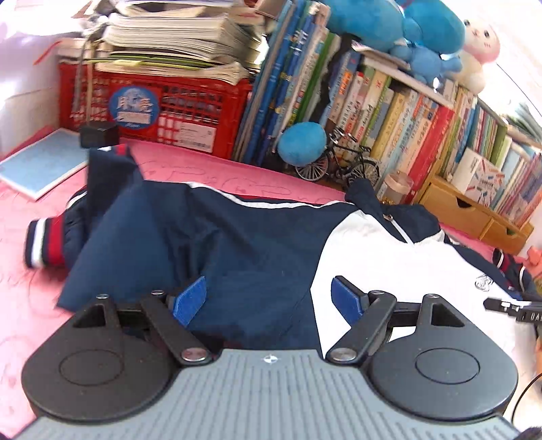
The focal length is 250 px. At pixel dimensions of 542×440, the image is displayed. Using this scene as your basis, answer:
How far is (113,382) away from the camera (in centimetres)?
4.0

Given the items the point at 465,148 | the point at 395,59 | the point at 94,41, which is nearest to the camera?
the point at 94,41

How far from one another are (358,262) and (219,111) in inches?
11.21

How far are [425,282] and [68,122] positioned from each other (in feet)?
2.10

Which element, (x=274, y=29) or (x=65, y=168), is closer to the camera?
(x=65, y=168)

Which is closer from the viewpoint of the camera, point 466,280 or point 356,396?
point 356,396

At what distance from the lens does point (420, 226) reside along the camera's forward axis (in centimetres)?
37.6

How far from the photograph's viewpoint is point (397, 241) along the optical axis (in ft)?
1.08

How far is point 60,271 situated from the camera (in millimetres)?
146

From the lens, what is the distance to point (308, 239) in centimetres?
26.1

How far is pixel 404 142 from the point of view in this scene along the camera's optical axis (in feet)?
1.39

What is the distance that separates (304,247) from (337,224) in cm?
8.0

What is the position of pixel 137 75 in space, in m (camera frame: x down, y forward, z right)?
(-0.228, 0.313, -0.212)

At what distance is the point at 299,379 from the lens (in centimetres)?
4.8

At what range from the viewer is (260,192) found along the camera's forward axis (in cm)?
34.9

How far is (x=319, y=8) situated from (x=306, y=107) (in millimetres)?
165

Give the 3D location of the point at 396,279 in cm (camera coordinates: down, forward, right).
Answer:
(6.8, 25.5, 14.2)
